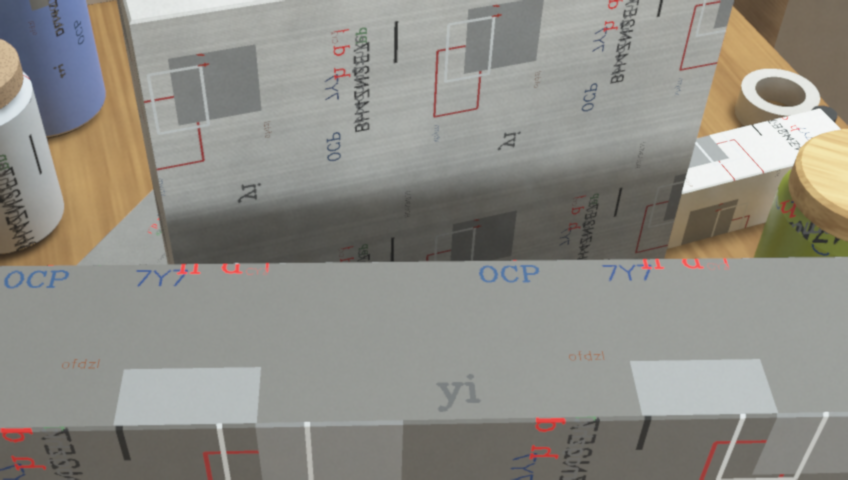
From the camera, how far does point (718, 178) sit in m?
0.59

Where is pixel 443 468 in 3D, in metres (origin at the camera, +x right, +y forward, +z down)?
(0.005, 0.285, 0.060)

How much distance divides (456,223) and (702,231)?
27.1cm

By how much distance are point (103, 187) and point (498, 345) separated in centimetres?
40.7

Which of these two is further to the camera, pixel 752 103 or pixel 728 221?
pixel 752 103

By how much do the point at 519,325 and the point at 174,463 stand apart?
9.7 cm

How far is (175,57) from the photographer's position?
300mm

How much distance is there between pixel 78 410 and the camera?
0.882 ft

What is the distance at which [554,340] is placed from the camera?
0.29m

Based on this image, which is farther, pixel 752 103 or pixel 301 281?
pixel 752 103

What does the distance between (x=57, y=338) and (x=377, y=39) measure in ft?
0.40

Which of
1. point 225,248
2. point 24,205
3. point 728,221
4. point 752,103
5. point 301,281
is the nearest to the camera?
point 301,281

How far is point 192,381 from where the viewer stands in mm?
276

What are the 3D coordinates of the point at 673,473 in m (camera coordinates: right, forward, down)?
(0.067, 0.291, 0.063)

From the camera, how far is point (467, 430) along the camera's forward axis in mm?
273

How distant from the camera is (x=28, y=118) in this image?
55.1cm

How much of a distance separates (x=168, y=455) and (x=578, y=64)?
17.7 centimetres

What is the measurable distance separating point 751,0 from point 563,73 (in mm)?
1870

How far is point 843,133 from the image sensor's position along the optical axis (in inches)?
18.27

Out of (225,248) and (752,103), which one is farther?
(752,103)

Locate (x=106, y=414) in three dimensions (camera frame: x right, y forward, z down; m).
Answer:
(-0.078, 0.268, 0.043)

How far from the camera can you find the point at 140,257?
1.823ft

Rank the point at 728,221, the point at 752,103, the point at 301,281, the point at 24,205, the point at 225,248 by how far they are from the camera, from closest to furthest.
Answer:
the point at 301,281, the point at 225,248, the point at 24,205, the point at 728,221, the point at 752,103
